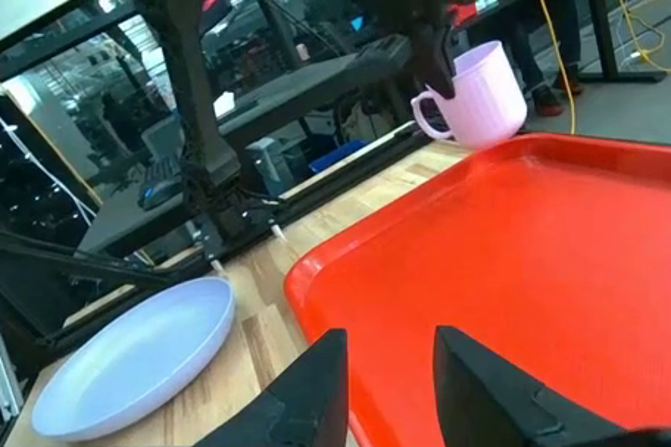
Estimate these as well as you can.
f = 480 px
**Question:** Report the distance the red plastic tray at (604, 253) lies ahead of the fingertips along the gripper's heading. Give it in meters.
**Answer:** 0.254 m

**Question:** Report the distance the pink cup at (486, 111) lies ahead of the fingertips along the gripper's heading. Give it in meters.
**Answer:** 0.426 m

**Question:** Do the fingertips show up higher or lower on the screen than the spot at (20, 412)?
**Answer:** Higher

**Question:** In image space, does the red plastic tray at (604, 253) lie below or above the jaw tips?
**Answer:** Above

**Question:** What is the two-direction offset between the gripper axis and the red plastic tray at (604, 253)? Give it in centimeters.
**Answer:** 19.4 cm to the right / 6.7 cm down

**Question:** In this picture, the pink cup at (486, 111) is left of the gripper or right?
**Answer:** Right

